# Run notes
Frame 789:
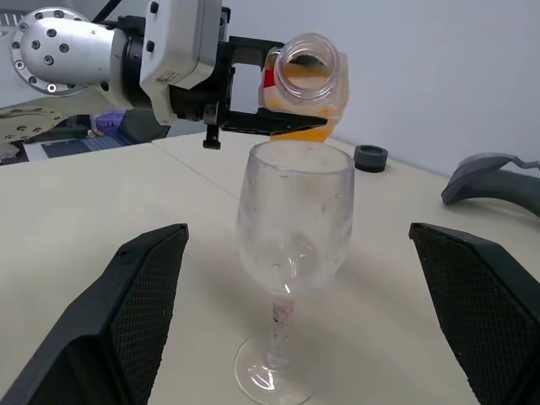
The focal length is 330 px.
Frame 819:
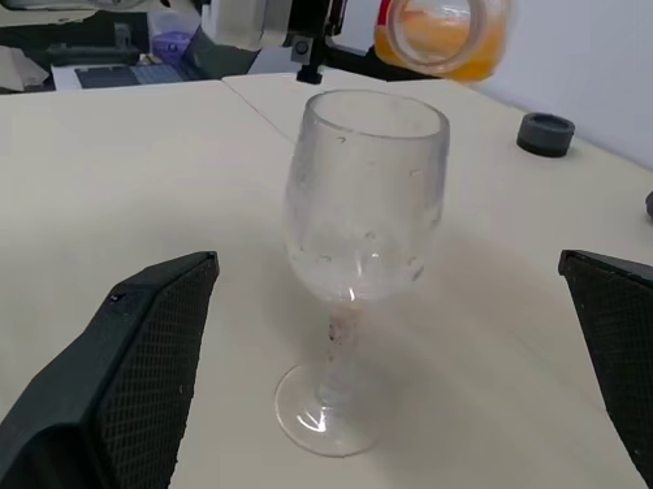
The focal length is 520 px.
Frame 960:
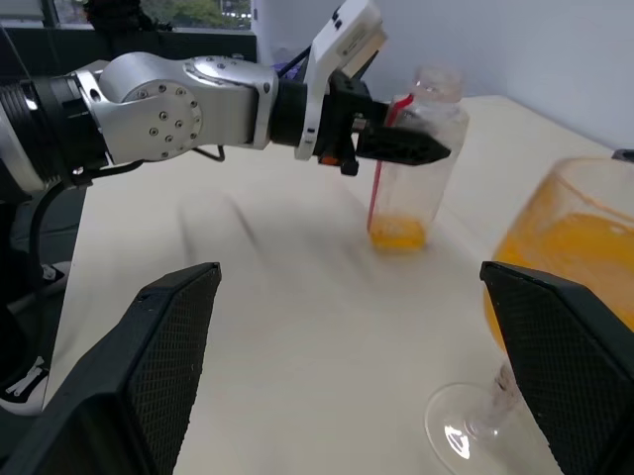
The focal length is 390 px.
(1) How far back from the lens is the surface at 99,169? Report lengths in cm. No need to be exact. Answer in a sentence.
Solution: Relative to the camera, the surface at 99,169 sits at a depth of 26 cm.
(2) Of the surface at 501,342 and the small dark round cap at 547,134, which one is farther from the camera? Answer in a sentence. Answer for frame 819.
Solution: Ranking the small dark round cap at 547,134 and the surface at 501,342 by depth, the farther comes out as the small dark round cap at 547,134.
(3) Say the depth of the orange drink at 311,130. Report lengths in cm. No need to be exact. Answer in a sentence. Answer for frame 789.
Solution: The camera depth at the orange drink at 311,130 is 23 cm.
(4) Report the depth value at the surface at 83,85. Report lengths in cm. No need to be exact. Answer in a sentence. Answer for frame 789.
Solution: In camera coordinates, the surface at 83,85 has a depth of 22 cm.
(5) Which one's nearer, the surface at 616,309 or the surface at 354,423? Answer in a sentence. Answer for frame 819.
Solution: Of the surface at 616,309 and the surface at 354,423, the one in front from the camera's view is the surface at 616,309.
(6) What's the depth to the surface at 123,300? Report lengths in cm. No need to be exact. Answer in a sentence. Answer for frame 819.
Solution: The surface at 123,300 is at a depth of 8 cm.
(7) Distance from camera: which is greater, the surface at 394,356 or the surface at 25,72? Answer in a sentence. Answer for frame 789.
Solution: Of the two, the surface at 394,356 and the surface at 25,72, the farther is the surface at 394,356.
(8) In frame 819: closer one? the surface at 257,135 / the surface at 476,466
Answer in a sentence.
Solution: Comparing the surface at 257,135 with the surface at 476,466, the nearer to the camera is the surface at 476,466.
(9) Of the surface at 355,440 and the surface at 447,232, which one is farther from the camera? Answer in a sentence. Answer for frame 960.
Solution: Of the surface at 447,232 and the surface at 355,440, the camera is farther from the surface at 447,232.
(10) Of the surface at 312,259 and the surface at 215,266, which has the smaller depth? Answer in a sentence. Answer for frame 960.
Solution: Comparing how far the surface at 312,259 and the surface at 215,266 are from the camera, the nearer is the surface at 215,266.
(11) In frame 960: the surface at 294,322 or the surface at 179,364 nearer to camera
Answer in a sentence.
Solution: Of the surface at 179,364 and the surface at 294,322, the one nearer the lens is the surface at 179,364.
